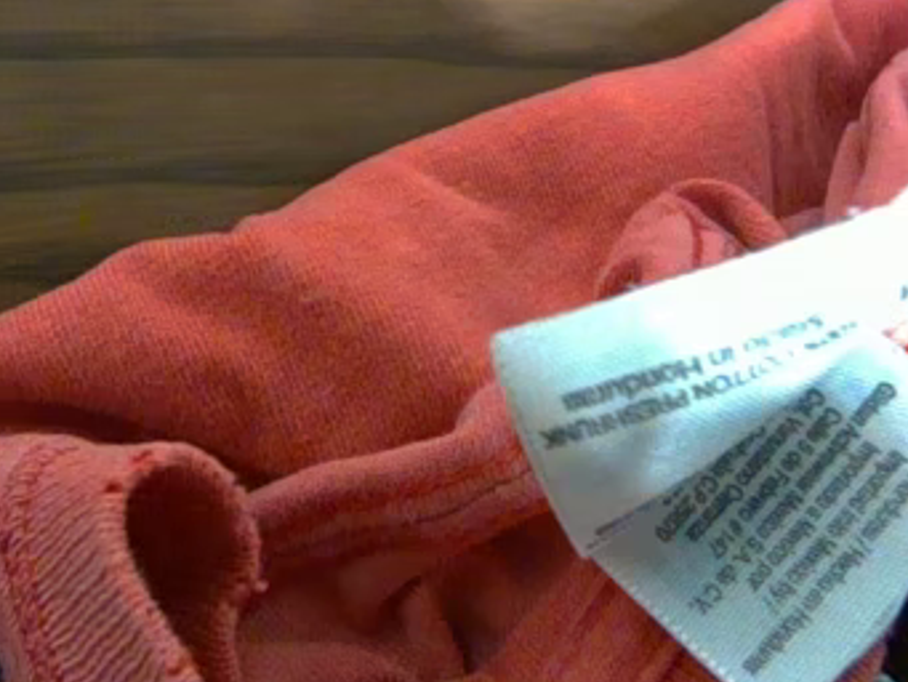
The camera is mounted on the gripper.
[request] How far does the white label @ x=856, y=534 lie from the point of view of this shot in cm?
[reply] 7.8
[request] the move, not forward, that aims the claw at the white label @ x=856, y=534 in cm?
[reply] right 4.0, up 1.6
